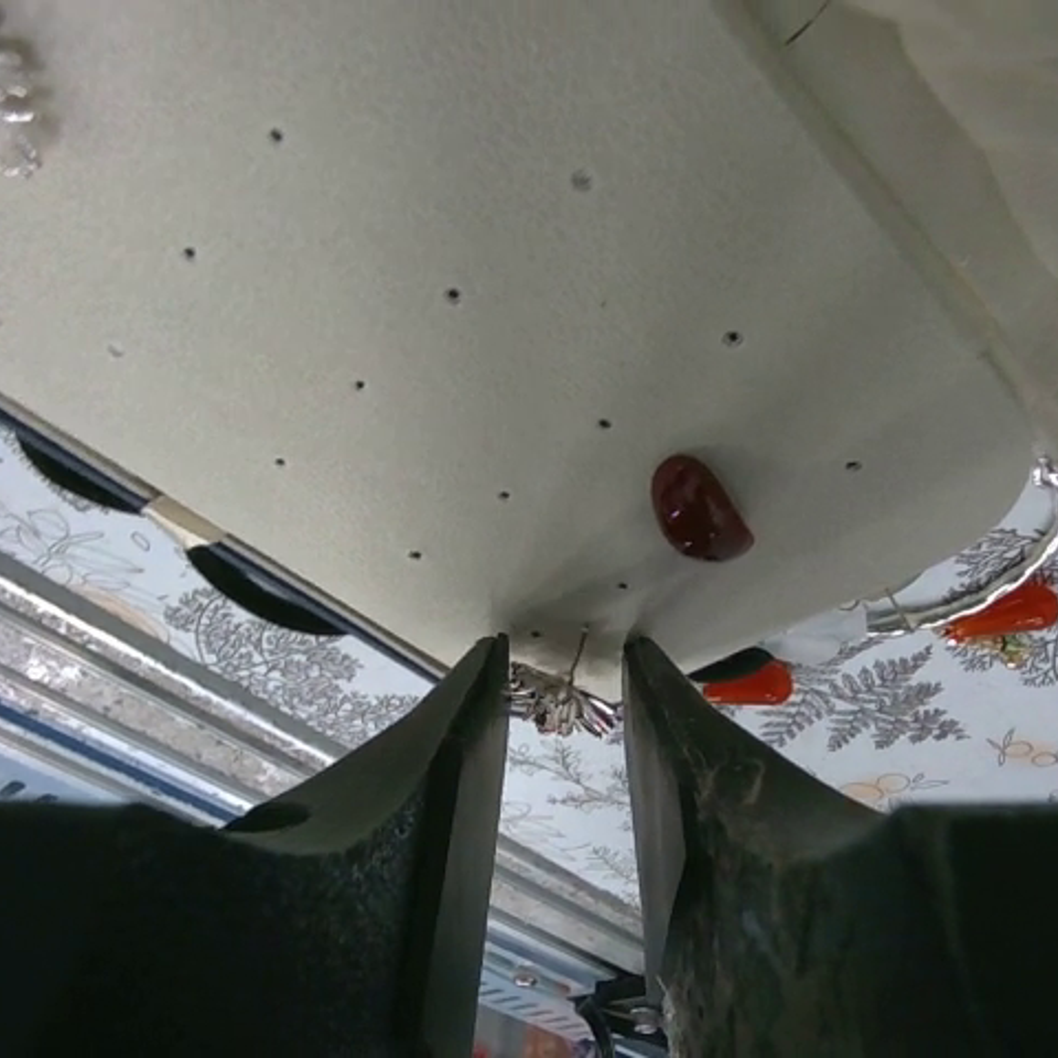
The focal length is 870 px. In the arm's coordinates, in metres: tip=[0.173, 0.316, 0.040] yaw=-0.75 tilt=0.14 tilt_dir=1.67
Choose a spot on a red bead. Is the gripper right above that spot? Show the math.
Red bead: at (702, 523)
Going straight down, the gripper lands at: (566, 645)
Offset right in the image ≈ 0.020 m
Offset up in the image ≈ 0.038 m
Image right, in the arm's axes = (cos(yaw), sin(yaw)) = (cos(-0.75), sin(-0.75)) = (0.732, -0.682)
Image up, in the arm's axes = (-sin(yaw), cos(yaw)) = (0.682, 0.732)
Move = offset right × image right + offset up × image up = 0.020 × (0.732, -0.682) + 0.038 × (0.682, 0.732) = (0.041, 0.014) m
Target = tip + move = (0.173, 0.316) + (0.041, 0.014) = (0.214, 0.330) m
Distance to move = √(0.041² + 0.014²) = 0.043 m
Lined up (within 0.02 m)? 0.043 ≥ 0.02, so no
